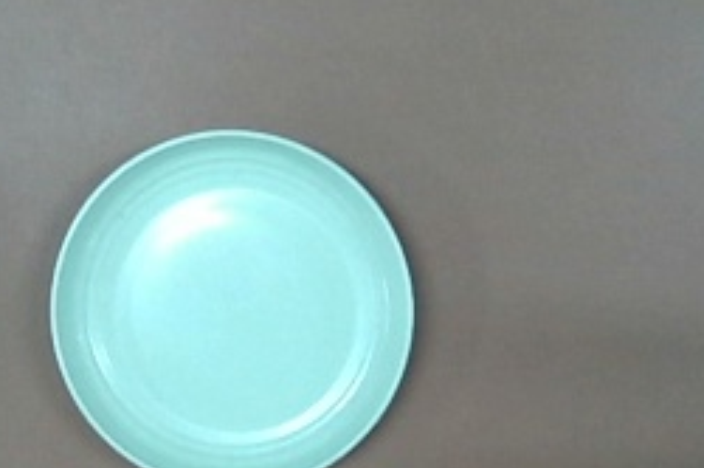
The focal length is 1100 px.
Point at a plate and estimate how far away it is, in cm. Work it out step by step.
Position in the image: (232, 308)
Edges: (52, 312), (415, 312)
Span in the image = 415 − 52 = 363 px
Real span ≈ 20.0 cm
Depth = focal length × real span ÷ span in the image = 1100 × 20.0 ÷ 363 = 60.6 cm
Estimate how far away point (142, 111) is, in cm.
60.4
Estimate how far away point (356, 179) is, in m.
0.608
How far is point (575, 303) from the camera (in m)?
0.618
